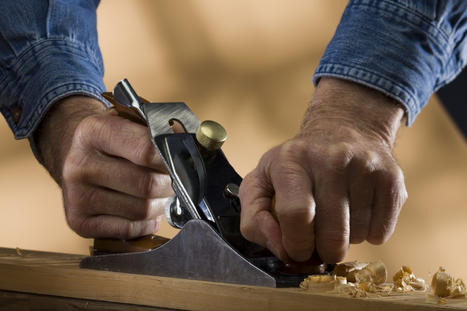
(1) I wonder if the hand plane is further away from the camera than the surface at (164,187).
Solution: No.
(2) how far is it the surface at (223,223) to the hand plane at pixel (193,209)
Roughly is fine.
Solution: 2 centimeters.
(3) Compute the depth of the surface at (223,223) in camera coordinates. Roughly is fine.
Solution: 48 centimeters.
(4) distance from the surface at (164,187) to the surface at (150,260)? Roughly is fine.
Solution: 10 centimeters.
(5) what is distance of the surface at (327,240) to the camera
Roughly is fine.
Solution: 44 centimeters.
